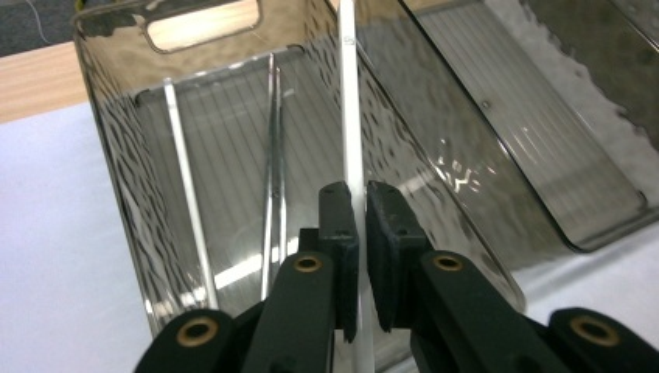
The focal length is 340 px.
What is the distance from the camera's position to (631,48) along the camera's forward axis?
0.242m

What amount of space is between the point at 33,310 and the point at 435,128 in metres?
0.286

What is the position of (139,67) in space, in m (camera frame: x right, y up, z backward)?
(-0.146, 0.092, -0.256)

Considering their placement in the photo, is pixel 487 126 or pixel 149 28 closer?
pixel 487 126

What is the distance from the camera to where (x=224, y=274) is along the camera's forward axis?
221 millimetres

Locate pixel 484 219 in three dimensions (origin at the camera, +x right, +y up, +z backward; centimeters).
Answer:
(10.2, -2.2, -22.2)

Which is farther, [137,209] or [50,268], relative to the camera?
[50,268]

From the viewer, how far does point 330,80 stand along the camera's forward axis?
0.890ft

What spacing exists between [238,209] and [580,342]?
0.215 meters

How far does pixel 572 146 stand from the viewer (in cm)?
28.1

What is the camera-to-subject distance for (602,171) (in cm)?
27.4

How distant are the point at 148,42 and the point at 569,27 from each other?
0.334 m

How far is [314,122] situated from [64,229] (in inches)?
7.56

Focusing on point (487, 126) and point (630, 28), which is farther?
point (630, 28)

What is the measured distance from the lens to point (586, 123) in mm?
289

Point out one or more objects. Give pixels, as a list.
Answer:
- stick (348,117)

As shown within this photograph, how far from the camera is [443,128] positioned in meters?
0.233

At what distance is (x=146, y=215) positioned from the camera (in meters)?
0.185
